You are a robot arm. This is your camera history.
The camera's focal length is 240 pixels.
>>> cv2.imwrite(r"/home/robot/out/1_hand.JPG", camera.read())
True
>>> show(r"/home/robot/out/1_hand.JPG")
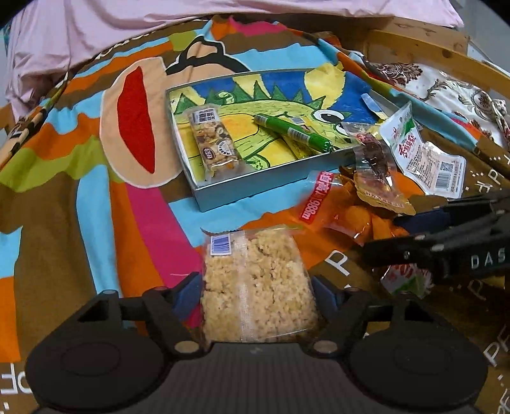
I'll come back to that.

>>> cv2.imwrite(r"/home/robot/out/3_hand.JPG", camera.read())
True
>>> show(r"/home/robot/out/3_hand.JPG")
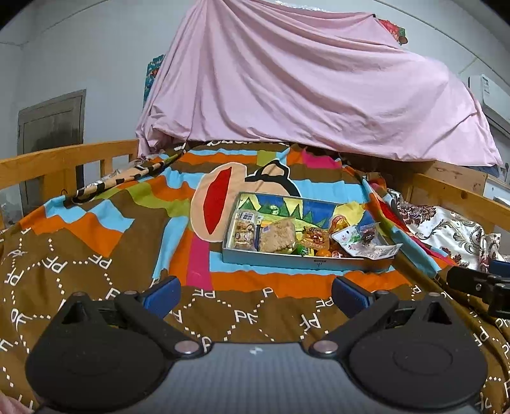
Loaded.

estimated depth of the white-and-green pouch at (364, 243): 46.8 cm.
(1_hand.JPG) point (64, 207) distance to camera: 17.4 cm.
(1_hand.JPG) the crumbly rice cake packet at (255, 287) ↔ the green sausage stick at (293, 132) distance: 19.2 cm.
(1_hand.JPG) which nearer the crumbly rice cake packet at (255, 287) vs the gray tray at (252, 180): The crumbly rice cake packet.
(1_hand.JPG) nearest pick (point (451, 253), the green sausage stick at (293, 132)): Point (451, 253).
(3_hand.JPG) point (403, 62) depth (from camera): 63.2 cm.
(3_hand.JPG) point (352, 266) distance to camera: 43.3 cm.
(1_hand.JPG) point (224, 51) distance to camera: 39.8 cm.
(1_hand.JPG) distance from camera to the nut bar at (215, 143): 23.6 cm.
